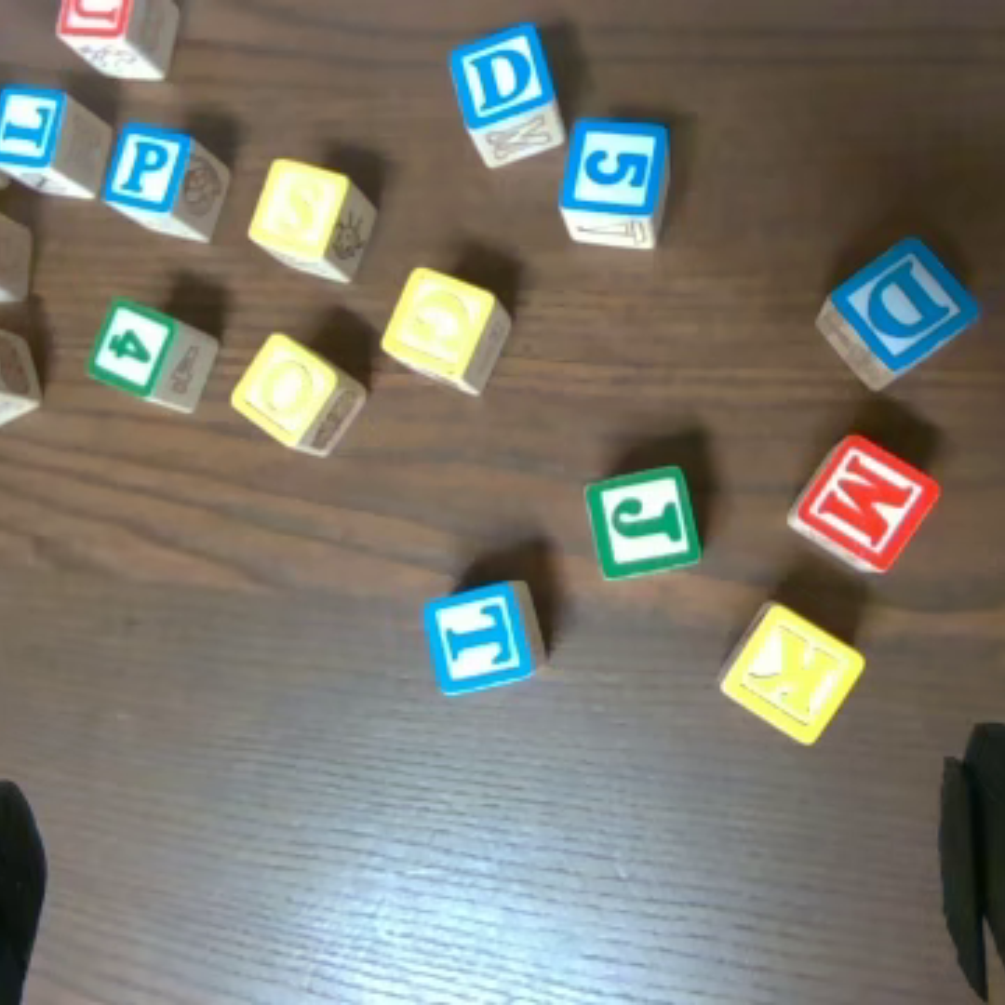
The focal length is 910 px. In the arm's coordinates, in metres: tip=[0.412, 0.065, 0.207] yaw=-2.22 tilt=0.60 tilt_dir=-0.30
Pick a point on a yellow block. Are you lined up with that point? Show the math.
Yellow block: pixel (794, 668)
Where the gripper would land, going straight down: (616, 685)
Error right in the image ≈ 0.053 m
Error up in the image ≈ 0.008 m
Image right, in the arm's axes = (cos(yaw), sin(yaw)) = (cos(-2.22), sin(-2.22)) = (-0.605, -0.797)
Image up, in the arm's axes = (-sin(yaw), cos(yaw)) = (0.797, -0.605)
Move = error right * image right + error up * image up = 0.053 * (-0.605, -0.797) + 0.008 * (0.797, -0.605) = (-0.026, -0.047) m
Target = tip + move = (0.412, 0.065) + (-0.026, -0.047) = (0.386, 0.018) m
Length of the move = sqrt((-0.026)^2 + (-0.047)^2) = 0.054 m
Lined up (within 0.02 m)? 0.054 >= 0.02, so no
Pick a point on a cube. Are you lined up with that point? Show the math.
Cube: pixel (900, 308)
Where the gripper would land, going straight down: (616, 685)
Error right in the image ≈ 0.086 m
Error up in the image ≈ 0.112 m
Image right, in the arm's axes = (cos(yaw), sin(yaw)) = (cos(-2.22), sin(-2.22)) = (-0.605, -0.797)
Image up, in the arm's axes = (-sin(yaw), cos(yaw)) = (0.797, -0.605)
Move = error right * image right + error up * image up = 0.086 * (-0.605, -0.797) + 0.112 * (0.797, -0.605) = (0.037, -0.136) m
Target = tip + move = (0.412, 0.065) + (0.037, -0.136) = (0.449, -0.071) m
Length of the move = sqrt(0.037^2 + (-0.136)^2) = 0.141 m
Lined up (within 0.02 m)? 0.141 >= 0.02, so no
